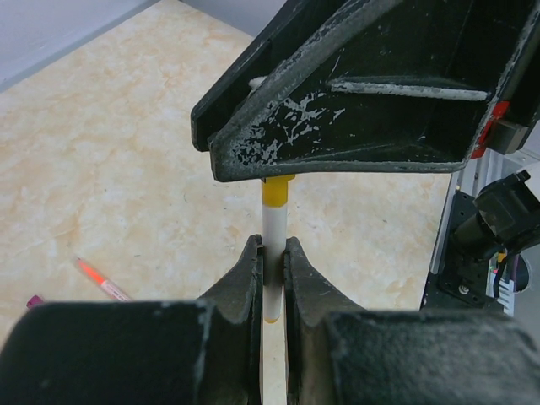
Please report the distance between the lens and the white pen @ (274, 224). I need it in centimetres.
11.9 centimetres

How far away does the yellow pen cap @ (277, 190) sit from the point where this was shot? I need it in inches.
4.3 inches

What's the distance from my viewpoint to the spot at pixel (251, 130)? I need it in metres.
0.082 metres

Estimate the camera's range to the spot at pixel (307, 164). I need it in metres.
0.094 metres

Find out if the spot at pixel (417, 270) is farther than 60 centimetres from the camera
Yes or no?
no

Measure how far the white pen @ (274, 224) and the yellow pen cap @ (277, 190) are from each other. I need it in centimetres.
1.5 centimetres

